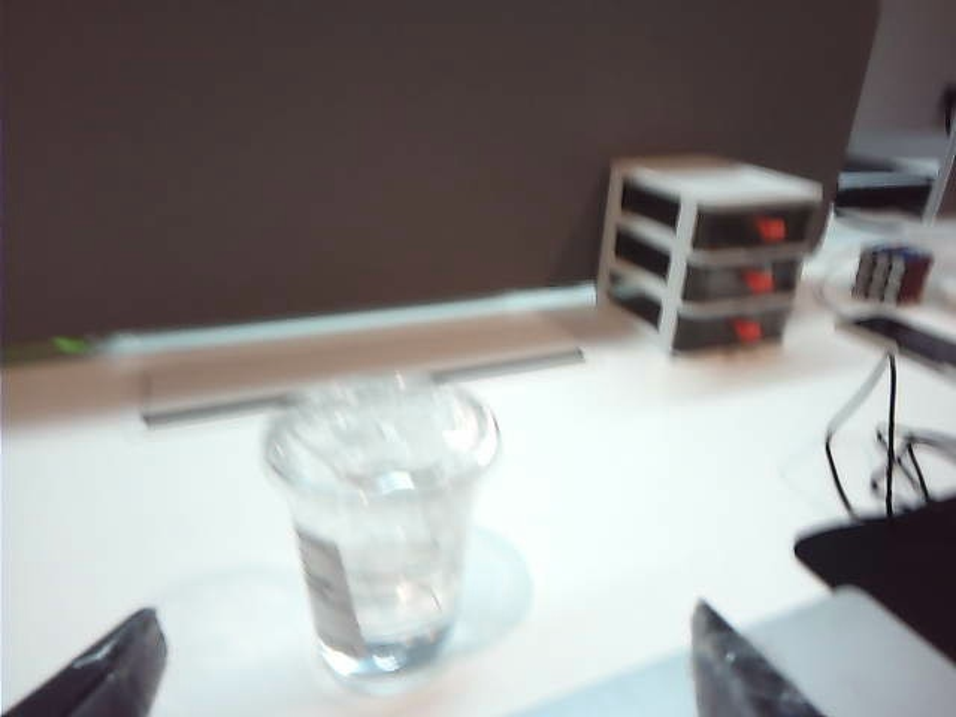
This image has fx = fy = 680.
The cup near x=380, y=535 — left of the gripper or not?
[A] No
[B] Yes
[B] Yes

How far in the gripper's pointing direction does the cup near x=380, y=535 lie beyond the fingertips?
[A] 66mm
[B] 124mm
[B] 124mm

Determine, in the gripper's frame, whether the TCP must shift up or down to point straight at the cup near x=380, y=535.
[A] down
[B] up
[A] down

